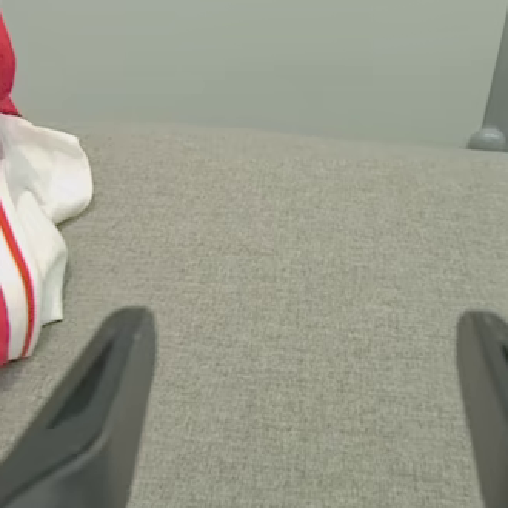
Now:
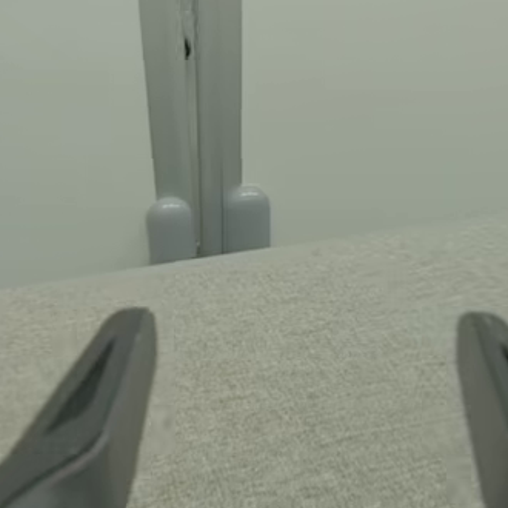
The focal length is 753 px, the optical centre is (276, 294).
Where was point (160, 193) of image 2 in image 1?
[486, 123]
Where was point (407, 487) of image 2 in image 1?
out of view
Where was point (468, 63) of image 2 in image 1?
out of view
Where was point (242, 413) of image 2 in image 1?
out of view
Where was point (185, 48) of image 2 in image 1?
out of view
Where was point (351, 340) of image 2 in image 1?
out of view
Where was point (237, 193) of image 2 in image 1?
out of view
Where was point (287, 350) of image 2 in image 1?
out of view
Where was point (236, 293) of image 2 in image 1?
out of view
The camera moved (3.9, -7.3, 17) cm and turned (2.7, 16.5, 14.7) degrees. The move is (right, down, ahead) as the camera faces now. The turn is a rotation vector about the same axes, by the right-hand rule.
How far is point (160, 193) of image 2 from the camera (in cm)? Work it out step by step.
In image 1: (486, 123)
Lens distortion: small
With the camera's turn undone = (486, 123) rotated by (-2.7, -16.5, -14.7) degrees = (222, 146)
Disparity in x = 222 - 160 = 62 px
Pixels from centre = 222 - 276 = -54 px
Depth = (focal length * move right - pixels from centre * move ahead) / disparity = (753 * 3.9 - (-54) * 17) / 62 = (2936.7 - (-918)) / 62 = 3854.7 / 62 = 62.2 cm
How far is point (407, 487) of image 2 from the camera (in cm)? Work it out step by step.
In image 1: out of view, so can't triangulate
Estimated depth ~ 19.8 cm
